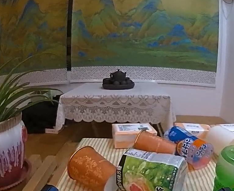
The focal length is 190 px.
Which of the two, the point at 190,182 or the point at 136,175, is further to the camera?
the point at 190,182

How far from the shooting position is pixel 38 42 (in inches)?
72.46

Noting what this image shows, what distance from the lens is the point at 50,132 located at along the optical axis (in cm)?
139.9

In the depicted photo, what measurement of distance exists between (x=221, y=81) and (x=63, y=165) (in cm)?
182.7

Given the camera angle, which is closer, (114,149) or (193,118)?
(114,149)

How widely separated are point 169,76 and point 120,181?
1.657m

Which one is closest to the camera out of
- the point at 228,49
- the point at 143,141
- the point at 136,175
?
the point at 136,175

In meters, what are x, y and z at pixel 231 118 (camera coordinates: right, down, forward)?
(1.088, 0.182, 1.549)

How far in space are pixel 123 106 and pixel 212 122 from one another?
1019 millimetres

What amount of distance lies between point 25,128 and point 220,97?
1.921 m

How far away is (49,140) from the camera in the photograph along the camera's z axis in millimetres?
1298

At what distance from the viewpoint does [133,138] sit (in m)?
0.482

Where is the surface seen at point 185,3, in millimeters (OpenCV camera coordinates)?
(650, -950, 1653)

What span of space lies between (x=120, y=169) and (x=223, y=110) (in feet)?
6.003

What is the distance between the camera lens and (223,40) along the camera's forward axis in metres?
1.683

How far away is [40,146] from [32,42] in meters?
1.203

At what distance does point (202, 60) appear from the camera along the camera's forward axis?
1.750 m

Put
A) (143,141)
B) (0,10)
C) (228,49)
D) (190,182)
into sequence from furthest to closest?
(0,10), (228,49), (143,141), (190,182)

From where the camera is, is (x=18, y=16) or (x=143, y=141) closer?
(x=143, y=141)

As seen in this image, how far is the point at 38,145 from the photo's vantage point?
3.953 ft

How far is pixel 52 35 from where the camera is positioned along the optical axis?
181.7 cm

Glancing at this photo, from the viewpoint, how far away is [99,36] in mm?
1801

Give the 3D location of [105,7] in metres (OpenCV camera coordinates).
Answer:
(-0.133, -0.881, 1.734)
